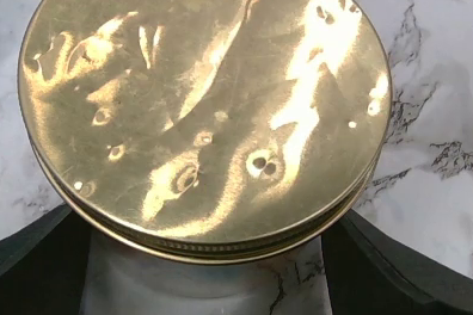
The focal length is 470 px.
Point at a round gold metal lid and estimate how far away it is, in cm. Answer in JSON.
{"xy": [206, 80], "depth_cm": 9.9}
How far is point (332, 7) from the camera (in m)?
0.111
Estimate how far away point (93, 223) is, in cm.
9.0
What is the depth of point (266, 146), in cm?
9.4
